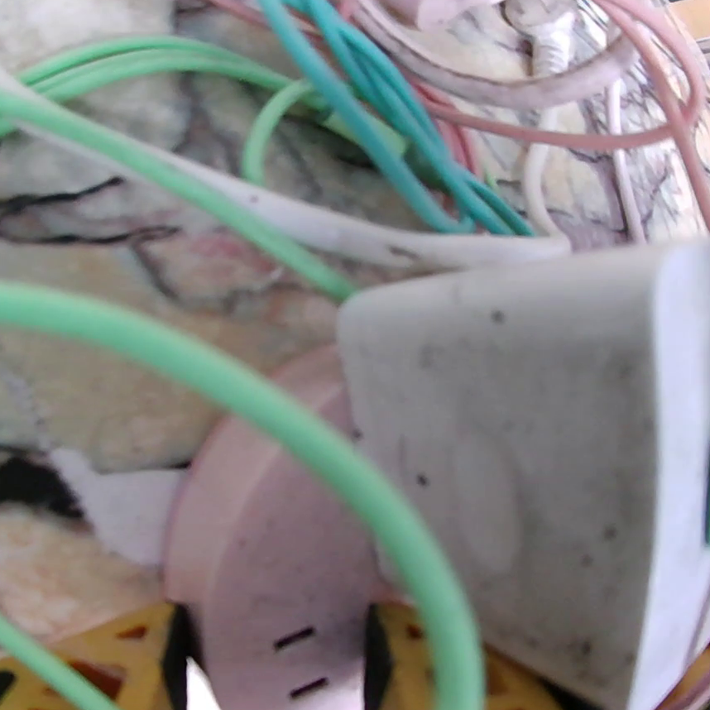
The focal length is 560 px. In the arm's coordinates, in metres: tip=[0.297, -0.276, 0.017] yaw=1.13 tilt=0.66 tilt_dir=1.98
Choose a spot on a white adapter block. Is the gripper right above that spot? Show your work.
White adapter block: pixel (547, 408)
Spot straight below the gripper: (249, 610)
Gap right in the picture ≈ 0.008 m
Gap up in the picture ≈ 0.040 m
Picture right, in the arm's axes = (cos(yaw), sin(yaw)) = (cos(1.13), sin(1.13)) = (0.427, 0.904)
Picture up, in the arm's axes = (-sin(yaw), cos(yaw)) = (-0.904, 0.427)
Move = gap right * picture right + gap up * picture up = 0.008 * (0.427, 0.904) + 0.040 * (-0.904, 0.427) = (-0.033, 0.024) m
Target = tip + move = (0.297, -0.276) + (-0.033, 0.024) = (0.264, -0.252) m
Length of the move = sqrt((-0.033)^2 + 0.024^2) = 0.041 m
Lined up (within 0.02 m)? 0.041 >= 0.02, so no
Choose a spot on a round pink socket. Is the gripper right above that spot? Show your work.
Round pink socket: pixel (271, 563)
Spot straight below the gripper: (249, 610)
Gap right in the picture ≈ 0.001 m
Gap up in the picture ≈ 0.012 m
Picture right, in the arm's axes = (cos(yaw), sin(yaw)) = (cos(1.13), sin(1.13)) = (0.427, 0.904)
Picture up, in the arm's axes = (-sin(yaw), cos(yaw)) = (-0.904, 0.427)
Move = gap right * picture right + gap up * picture up = 0.001 * (0.427, 0.904) + 0.012 * (-0.904, 0.427) = (-0.010, 0.006) m
Target = tip + move = (0.297, -0.276) + (-0.010, 0.006) = (0.287, -0.270) m
Length of the move = sqrt((-0.010)^2 + 0.006^2) = 0.012 m
Lined up (within 0.02 m)? 0.012 < 0.02, so yes
